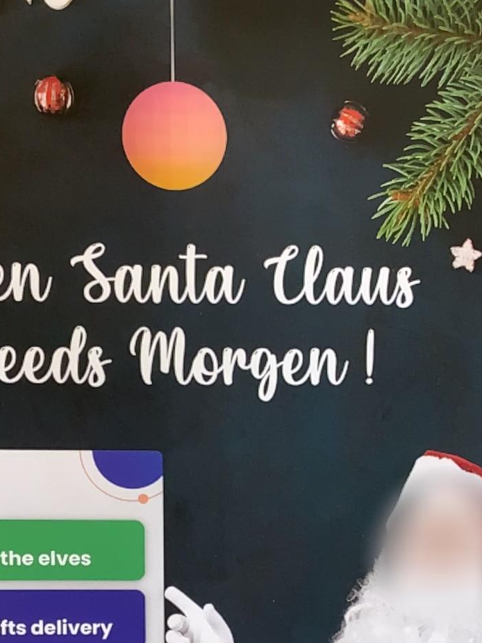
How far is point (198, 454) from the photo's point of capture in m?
0.43

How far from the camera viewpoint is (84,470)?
17.0 inches

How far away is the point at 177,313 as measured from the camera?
428 mm

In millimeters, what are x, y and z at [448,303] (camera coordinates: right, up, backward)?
(80, 7, -431)

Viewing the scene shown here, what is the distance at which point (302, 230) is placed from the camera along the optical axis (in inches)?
16.9

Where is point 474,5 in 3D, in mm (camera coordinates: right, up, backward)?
(87, 117, -425)

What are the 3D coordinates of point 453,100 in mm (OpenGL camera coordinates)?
(80, 83, -428)

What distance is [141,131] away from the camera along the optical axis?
43 cm

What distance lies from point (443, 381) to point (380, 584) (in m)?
0.08

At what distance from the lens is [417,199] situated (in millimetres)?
429

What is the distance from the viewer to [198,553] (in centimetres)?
43

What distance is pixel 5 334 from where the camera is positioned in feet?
1.42

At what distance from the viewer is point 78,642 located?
436 millimetres
